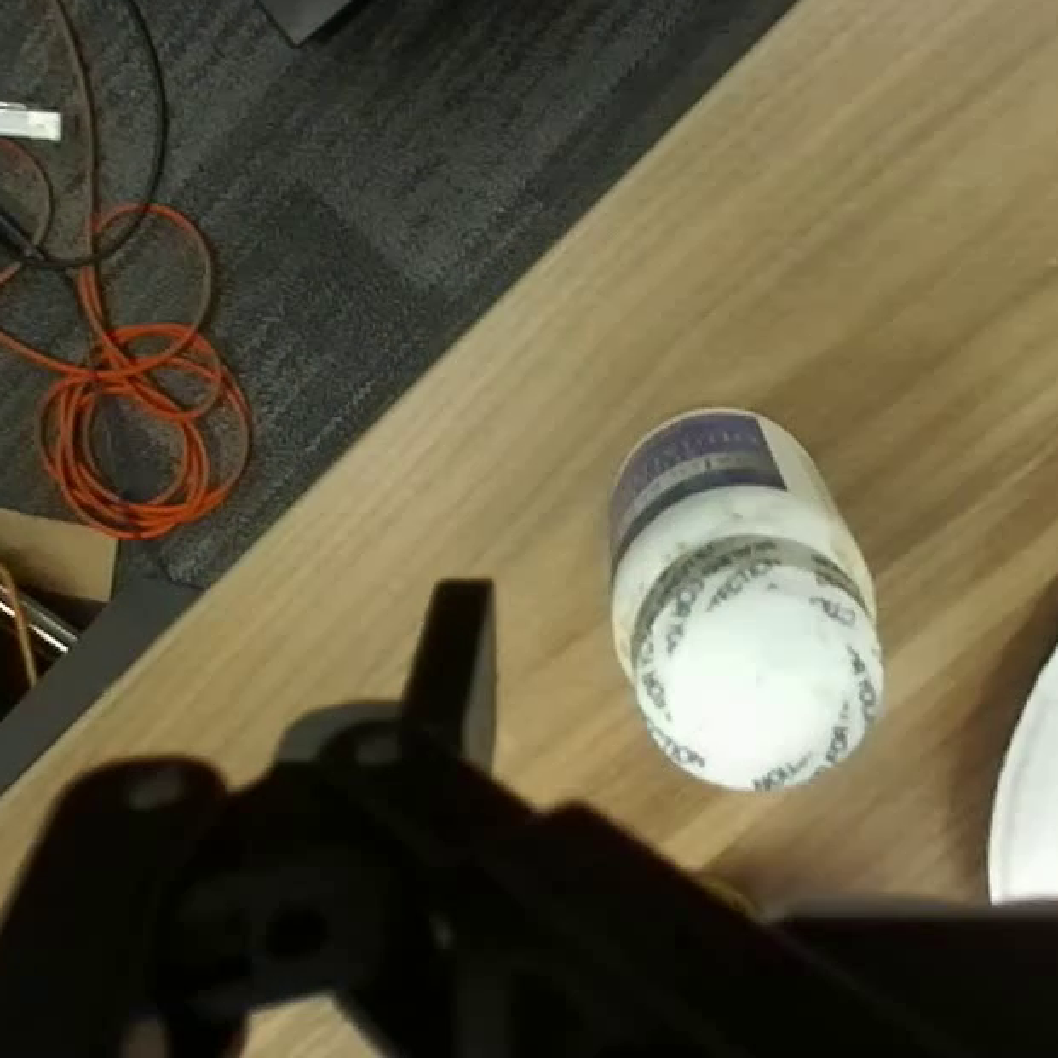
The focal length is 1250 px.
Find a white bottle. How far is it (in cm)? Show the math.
Pixel: (740, 583)
Edge pixels: (611, 614), (870, 584)
Size in pixels = √((870 − 611)² + (614 − 584)²) = 261 px
Real size ≈ 4.3 cm
Distance = focal length × real size ÷ size in pixels = 1250 × 4.3 ÷ 261 = 20.6 cm
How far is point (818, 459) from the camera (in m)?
0.273
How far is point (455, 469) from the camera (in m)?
0.274
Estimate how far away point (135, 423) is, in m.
1.379
